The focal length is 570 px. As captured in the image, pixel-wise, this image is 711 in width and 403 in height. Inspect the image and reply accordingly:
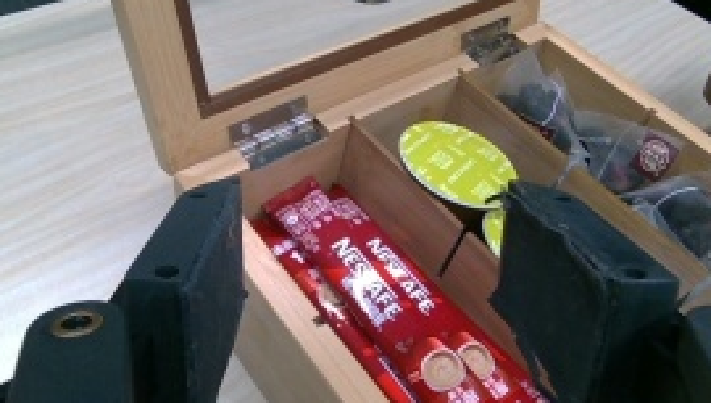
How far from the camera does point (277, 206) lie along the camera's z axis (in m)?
0.243

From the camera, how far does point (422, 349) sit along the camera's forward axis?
203mm

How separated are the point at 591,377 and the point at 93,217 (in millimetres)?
260

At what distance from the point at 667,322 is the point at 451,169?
0.531 feet

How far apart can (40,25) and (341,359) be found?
0.324 metres

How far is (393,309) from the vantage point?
8.32 inches

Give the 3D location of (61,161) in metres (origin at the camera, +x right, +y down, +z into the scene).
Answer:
(-0.158, -0.021, 0.298)

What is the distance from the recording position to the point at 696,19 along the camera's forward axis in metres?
0.512

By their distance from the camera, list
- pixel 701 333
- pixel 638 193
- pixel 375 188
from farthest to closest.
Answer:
pixel 638 193 > pixel 375 188 > pixel 701 333

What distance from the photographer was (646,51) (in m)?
0.465

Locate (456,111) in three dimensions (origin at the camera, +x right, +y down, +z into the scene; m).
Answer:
(0.050, -0.044, 0.286)

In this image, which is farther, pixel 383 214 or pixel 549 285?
pixel 383 214

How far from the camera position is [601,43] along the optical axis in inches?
18.22

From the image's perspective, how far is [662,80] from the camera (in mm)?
443

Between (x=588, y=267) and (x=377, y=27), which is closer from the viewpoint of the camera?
(x=588, y=267)

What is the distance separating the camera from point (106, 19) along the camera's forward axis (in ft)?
1.248

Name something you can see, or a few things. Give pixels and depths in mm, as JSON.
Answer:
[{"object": "red sticks", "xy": [401, 317], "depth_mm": 210}]

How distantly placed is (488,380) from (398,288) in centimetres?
4.6
